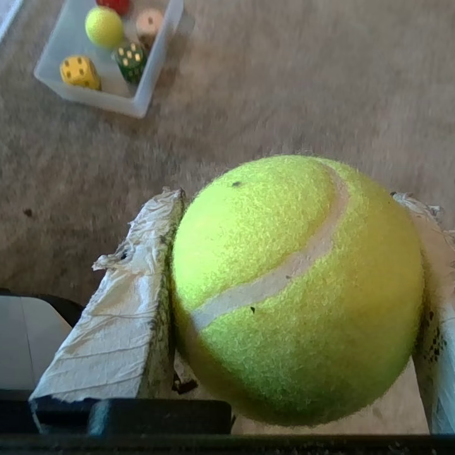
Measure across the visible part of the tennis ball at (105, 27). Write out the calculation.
Physical size ≈ 6.6 cm
Opposite edges: (85, 27), (122, 27)
Size in pixels = 122 - 85 = 37 px
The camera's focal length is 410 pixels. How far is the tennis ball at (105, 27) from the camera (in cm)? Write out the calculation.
Depth = focal length · physical size / size in pixels = 410 · 6.6 / 37 = 73.1 cm
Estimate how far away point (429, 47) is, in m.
0.770
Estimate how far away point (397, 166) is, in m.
0.716
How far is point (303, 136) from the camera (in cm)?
72.6
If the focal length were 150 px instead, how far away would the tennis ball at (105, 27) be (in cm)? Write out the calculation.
Depth = focal length · physical size / size in pixels = 150 · 6.6 / 37 = 26.8 cm
